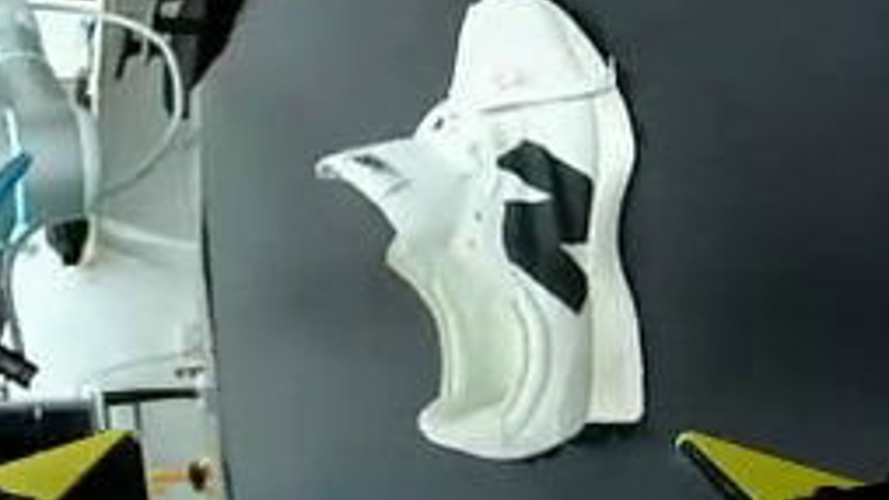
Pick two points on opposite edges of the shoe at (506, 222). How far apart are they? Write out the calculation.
True span: about 21.5 cm
Edge pixels: (451, 85), (587, 423)
Apparent span = sqrt((587 - 451)^2 + (423 - 85)^2) = 364 px
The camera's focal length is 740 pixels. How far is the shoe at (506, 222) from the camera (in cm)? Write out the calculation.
Distance = focal length * true span / apparent span = 740 * 21.5 / 364 = 43.7 cm
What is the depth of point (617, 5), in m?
0.437
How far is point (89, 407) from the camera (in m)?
2.676
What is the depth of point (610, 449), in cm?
42.1
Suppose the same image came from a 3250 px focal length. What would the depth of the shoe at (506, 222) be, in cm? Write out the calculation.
Distance = focal length * true span / apparent span = 3250 * 21.5 / 364 = 192.0 cm
